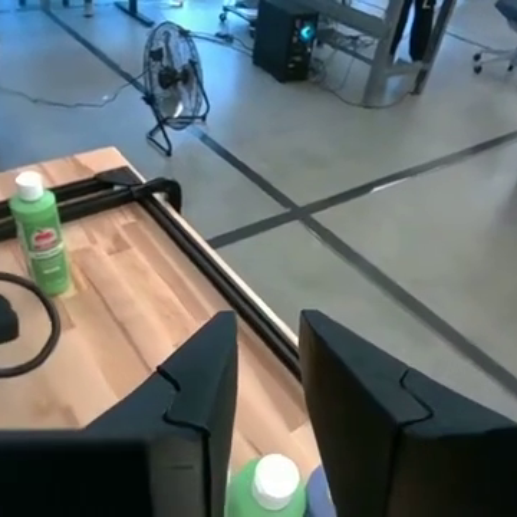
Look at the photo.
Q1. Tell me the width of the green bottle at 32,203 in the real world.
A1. 1.9 inches

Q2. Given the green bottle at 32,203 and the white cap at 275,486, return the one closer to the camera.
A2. the white cap

